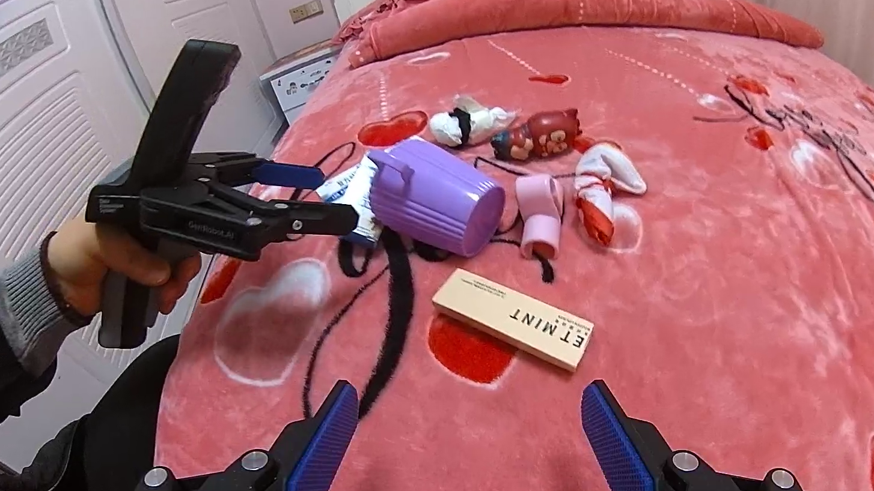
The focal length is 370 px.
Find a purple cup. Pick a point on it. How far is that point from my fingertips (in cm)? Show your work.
Where the fingertips would meet: at (468, 394), depth: about 12.9 cm
Purple cup: at (431, 197), depth: about 22.2 cm
Forward = object depth - fingertip depth = 22.2 - 12.9 = 9.3 cm
Right of the fingertips: about -2.2 cm
Down from the fingertips: about -9.5 cm
Straight-line distance = sqrt(forward^2 + right^2 + down^2) = sqrt(9.3^2 + (-2.2)^2 + (-9.5)^2) = 13.5 cm
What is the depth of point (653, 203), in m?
0.247
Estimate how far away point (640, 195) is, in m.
0.255
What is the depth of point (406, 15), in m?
0.633
